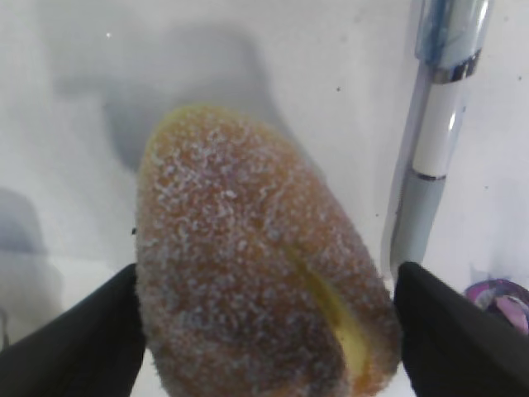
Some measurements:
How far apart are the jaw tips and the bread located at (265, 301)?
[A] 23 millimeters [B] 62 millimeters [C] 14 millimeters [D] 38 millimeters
D
